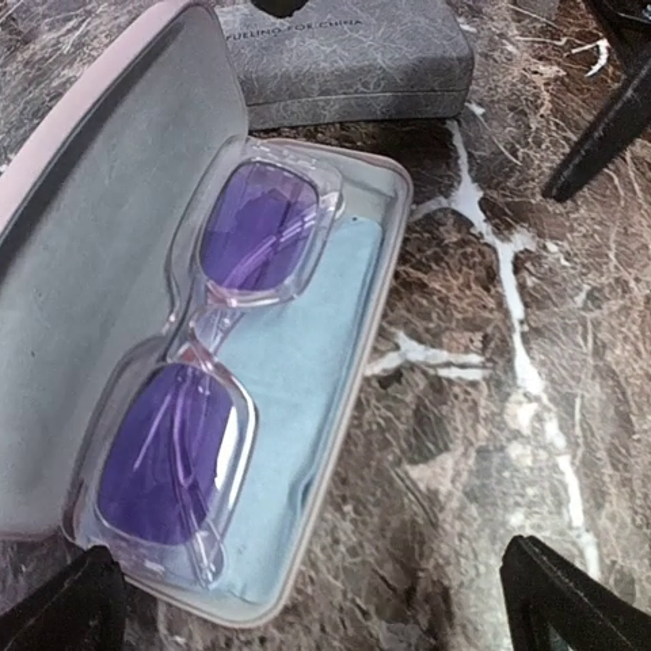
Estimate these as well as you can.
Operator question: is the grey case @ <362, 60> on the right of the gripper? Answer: Yep
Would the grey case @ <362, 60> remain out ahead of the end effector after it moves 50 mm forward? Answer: Yep
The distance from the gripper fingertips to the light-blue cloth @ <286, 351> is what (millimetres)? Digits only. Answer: 73
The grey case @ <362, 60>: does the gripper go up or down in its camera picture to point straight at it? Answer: up
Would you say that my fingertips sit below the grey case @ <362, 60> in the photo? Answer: Yep
